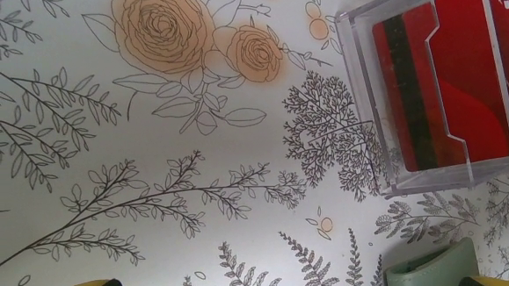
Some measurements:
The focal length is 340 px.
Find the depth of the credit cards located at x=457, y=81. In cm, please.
17.1cm

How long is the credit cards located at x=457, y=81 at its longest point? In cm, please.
8.3cm

